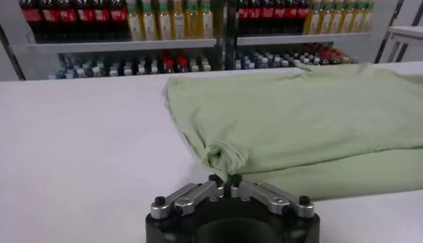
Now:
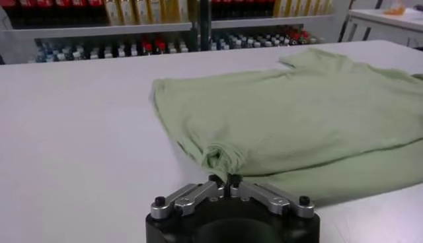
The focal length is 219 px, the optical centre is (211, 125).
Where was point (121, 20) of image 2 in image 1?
[143, 35]
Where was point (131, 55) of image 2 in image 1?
[151, 71]
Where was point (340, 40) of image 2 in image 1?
[377, 60]
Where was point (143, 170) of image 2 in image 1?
out of view
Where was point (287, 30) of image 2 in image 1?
[317, 48]
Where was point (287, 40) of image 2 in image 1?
[317, 59]
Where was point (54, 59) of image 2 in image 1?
[74, 74]
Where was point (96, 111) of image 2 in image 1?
[99, 149]
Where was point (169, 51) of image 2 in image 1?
[191, 68]
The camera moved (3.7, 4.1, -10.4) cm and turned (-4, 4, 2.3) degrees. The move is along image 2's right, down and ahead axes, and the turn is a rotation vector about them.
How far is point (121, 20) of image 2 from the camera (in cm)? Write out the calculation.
Match in image 1: (143, 35)
Lens distortion: small
Without the rotation = (143, 35) rotated by (4, -4, -2.3) degrees = (119, 17)
Shift in y = 17 − 20 = -3 px, too small to triangulate
Estimated depth ≈ 113.4 cm
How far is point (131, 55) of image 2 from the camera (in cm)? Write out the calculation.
Match in image 1: (151, 71)
Lens distortion: small
Without the rotation = (151, 71) rotated by (4, -4, -2.3) degrees = (130, 56)
Shift in x = 130 − 131 = -1 px, too small to triangulate
Estimated depth ≈ 125.2 cm
